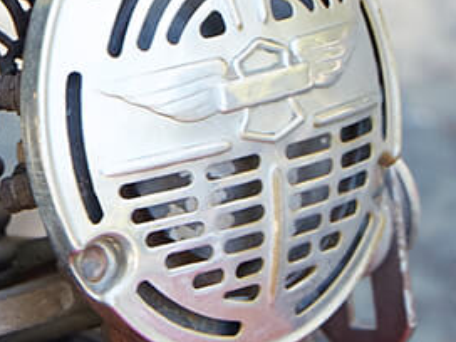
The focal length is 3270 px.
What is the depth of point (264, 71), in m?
0.941
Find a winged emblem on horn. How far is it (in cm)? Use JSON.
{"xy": [247, 82], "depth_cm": 93.5}
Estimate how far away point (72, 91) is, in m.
0.915
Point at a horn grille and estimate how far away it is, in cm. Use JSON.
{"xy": [212, 106], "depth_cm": 92.7}
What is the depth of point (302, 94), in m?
0.950
